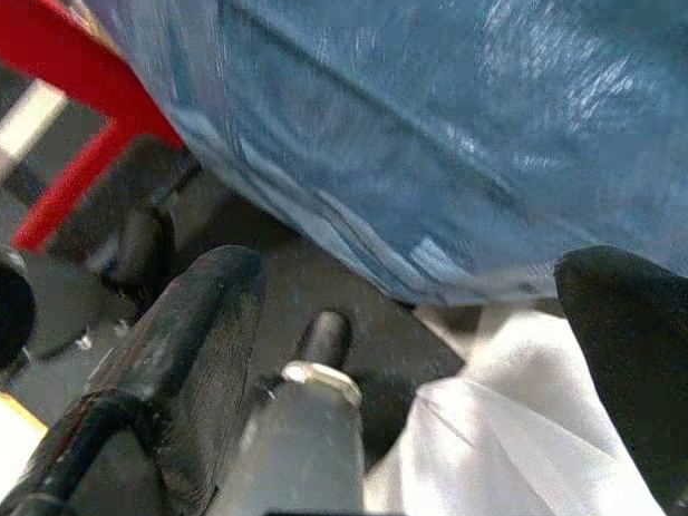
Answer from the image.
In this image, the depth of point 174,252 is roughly 65 centimetres.
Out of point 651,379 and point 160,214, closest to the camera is point 651,379.
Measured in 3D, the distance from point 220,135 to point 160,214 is 40 centimetres.
